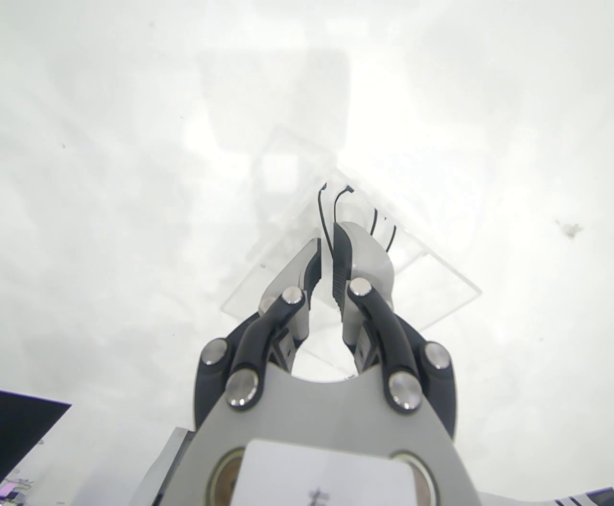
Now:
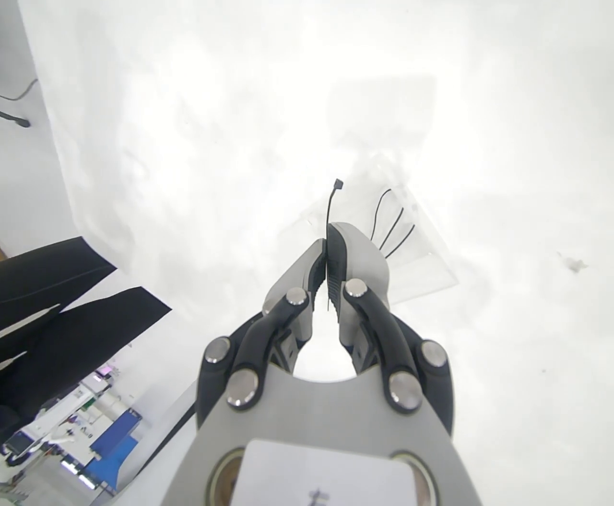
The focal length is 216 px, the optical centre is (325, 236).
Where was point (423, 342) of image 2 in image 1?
on the gripper
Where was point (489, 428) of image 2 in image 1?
[493, 411]
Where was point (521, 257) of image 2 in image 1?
[519, 236]
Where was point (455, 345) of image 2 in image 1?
[457, 345]
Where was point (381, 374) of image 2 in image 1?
on the gripper
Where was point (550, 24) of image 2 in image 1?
out of view
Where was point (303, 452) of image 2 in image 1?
on the gripper
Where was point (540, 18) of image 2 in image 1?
out of view
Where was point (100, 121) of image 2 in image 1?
out of view
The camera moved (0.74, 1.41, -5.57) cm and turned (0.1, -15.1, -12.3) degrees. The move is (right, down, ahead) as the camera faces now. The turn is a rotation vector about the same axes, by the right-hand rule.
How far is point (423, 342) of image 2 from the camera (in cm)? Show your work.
Match in image 1: it moves with the camera, so can't triangulate
Estimated depth ~ 7.2 cm
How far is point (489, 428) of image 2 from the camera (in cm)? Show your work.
Match in image 1: (493, 411)
Lens distortion: small
With the camera's turn undone = (493, 411) rotated by (-0.1, 15.1, 12.3) degrees = (551, 507)
Parallax in y = 507 - 428 = 79 px
Pixels from centre = 507 - 236 = 271 px
Depth = (focal length * move down - pixels from centre * move ahead) / parallax = (216 * 1.41 - 271 * (-5.57)) / 79 = (304.56 - (-1509.47)) / 79 = 1814.03 / 79 = 23.0 cm
